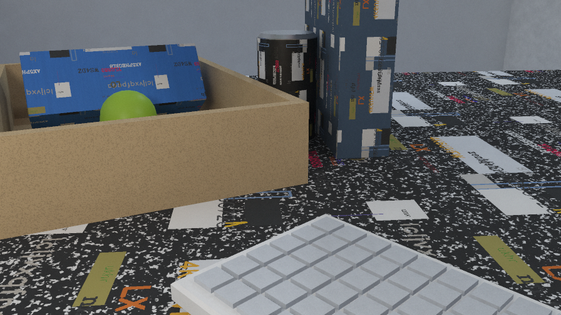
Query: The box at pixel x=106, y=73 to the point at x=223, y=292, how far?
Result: Around 38.8 cm
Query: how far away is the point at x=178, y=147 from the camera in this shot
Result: Around 39.4 cm
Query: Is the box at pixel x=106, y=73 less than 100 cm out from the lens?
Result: Yes
